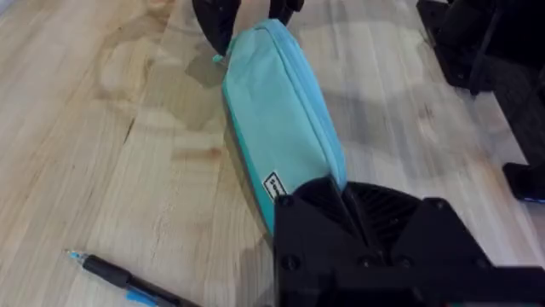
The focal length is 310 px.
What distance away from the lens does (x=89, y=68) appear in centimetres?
33.4

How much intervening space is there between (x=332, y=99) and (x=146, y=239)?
248mm

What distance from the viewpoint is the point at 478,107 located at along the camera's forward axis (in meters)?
0.401

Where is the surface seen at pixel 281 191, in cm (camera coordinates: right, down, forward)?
(0.8, 2.5, 22.4)

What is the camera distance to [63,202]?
0.257 metres

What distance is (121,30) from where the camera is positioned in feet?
1.217

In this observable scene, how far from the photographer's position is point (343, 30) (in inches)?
17.33

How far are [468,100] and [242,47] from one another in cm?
31.4

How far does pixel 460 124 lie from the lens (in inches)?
14.92

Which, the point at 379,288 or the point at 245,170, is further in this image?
the point at 245,170

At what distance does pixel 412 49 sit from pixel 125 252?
0.437m

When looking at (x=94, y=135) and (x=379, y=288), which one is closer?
(x=379, y=288)

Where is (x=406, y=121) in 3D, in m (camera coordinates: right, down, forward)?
(0.161, -0.041, 0.367)

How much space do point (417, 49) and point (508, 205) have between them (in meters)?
0.239

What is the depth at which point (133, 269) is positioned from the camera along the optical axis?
239 mm

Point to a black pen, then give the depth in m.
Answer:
(128, 281), 0.227 m

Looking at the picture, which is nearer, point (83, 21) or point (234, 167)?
point (234, 167)

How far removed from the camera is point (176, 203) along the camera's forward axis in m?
0.271
